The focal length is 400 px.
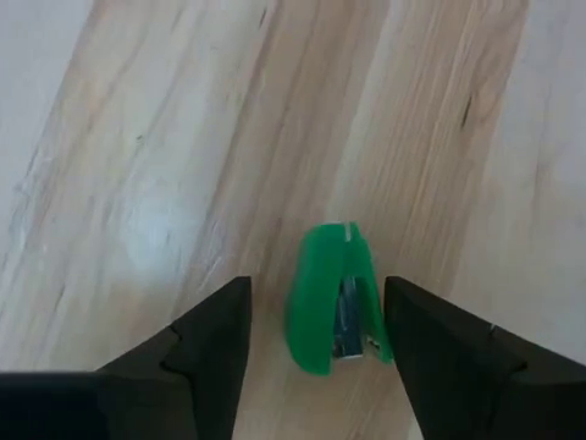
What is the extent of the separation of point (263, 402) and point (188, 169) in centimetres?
7.2

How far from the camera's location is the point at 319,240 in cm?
10.4

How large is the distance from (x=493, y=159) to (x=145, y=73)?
0.11 meters

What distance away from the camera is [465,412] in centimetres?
6.8

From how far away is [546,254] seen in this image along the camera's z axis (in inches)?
4.87

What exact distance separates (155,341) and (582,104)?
14.5cm

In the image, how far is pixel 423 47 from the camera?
12.7 cm

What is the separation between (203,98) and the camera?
12.0 cm

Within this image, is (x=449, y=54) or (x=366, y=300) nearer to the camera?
(x=366, y=300)

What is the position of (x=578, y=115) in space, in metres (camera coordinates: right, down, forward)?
(0.092, -0.034, 0.129)

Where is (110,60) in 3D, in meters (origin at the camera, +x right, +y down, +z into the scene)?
(-0.056, -0.048, 0.119)

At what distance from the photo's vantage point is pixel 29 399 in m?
0.03

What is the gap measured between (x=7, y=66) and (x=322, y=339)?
122mm

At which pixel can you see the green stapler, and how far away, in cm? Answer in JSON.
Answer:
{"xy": [336, 297], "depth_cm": 10.2}

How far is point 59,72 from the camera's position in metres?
0.12

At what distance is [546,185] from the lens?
0.413 feet

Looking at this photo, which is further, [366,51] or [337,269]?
[366,51]
